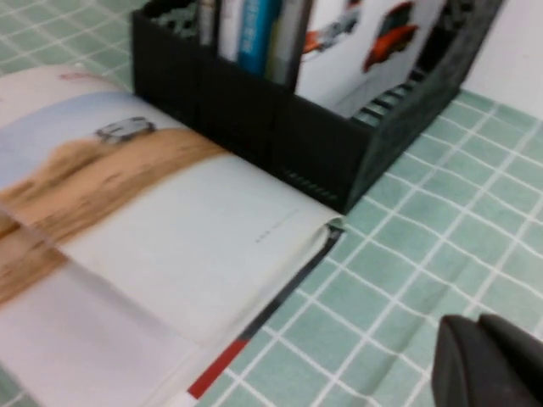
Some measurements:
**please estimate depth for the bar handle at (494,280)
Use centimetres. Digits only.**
can't see any bar handle

**From where this photo was taken, how far away is the green checked cloth at (399,281) (centimetres)? Digits only.**
39

**What depth would a depth sensor at the camera report for the black holder at (323,152) (centimetres)? Digits only.**
38

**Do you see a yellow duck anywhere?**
no

**Estimate the distance from the camera to the point at (512,105). Use centimetres. Digits only.**
55

